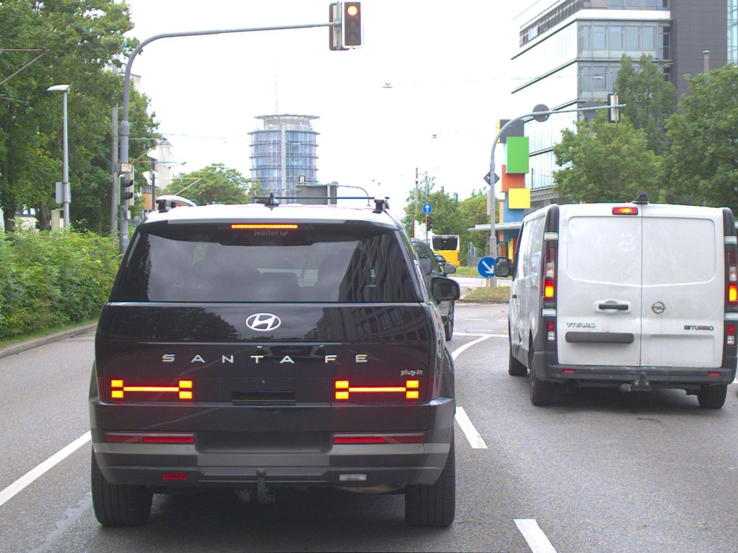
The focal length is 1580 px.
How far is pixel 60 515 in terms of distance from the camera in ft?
29.4

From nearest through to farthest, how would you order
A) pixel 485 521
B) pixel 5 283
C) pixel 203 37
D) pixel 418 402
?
pixel 418 402
pixel 485 521
pixel 5 283
pixel 203 37

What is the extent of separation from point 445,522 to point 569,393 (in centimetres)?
694

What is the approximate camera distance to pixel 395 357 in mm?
7458

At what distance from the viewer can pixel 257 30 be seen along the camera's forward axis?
32.5m

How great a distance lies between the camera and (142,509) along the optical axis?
7992 mm

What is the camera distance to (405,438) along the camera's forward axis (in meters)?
7.34

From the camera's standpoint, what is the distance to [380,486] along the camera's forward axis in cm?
732

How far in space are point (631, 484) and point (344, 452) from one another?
3515 mm

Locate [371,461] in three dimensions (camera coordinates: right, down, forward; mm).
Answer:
(14, 853, 7351)

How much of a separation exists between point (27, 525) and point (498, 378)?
10.1 metres

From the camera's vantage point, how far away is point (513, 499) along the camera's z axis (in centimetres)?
962

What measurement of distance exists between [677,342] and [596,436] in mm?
1734

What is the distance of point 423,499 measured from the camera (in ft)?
26.5

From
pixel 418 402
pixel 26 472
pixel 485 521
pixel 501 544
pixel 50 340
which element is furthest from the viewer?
pixel 50 340

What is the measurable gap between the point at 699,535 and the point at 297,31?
24.8m

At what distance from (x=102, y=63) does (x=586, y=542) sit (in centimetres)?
5547

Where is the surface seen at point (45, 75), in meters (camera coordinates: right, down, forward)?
(-10.26, -6.35, 50.14)

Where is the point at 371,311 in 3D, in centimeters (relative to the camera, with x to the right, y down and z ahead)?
(1, 16, 736)

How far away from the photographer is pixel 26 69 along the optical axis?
4944cm

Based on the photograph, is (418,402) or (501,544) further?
(501,544)

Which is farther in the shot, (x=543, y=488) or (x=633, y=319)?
(x=633, y=319)

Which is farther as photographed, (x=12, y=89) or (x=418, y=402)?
(x=12, y=89)
